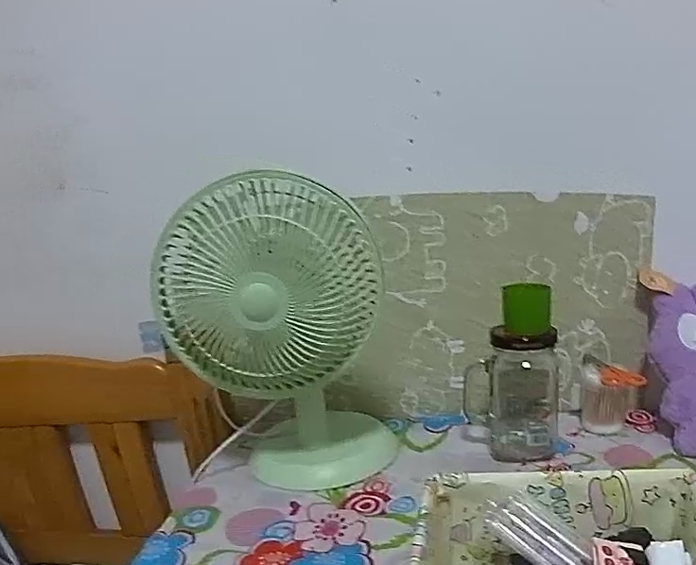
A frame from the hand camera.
[INFO] the wooden bed headboard seen at 32,443/the spot at pixel 321,118 closer to camera: spot at pixel 321,118
[INFO] camera range to the small toothpick jar seen at 606,401 (centimeters): 61
[INFO] the spot at pixel 542,539 to the small toothpick jar seen at 606,401 dist (centimeters): 35
[INFO] camera range to the green lid seen at 527,310 (centimeters): 57
[INFO] farther-by the spot at pixel 566,391 vs the spot at pixel 344,254 (centimeters): 19
